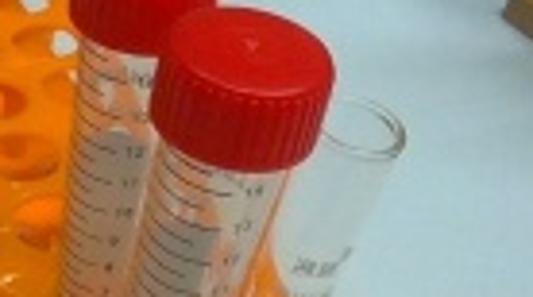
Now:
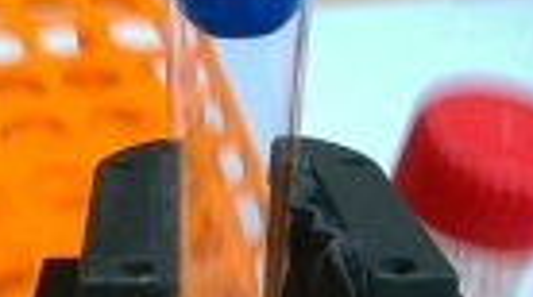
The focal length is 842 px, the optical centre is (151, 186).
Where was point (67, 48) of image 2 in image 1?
out of view
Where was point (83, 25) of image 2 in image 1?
out of view
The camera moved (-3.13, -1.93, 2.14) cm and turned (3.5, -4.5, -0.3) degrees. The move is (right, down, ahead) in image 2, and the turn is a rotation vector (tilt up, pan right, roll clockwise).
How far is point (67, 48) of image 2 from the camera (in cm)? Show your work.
Match in image 1: out of view, so can't triangulate
Depth: about 25.4 cm
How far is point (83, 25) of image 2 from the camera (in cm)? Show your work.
Match in image 1: out of view, so can't triangulate
Depth: about 26.2 cm
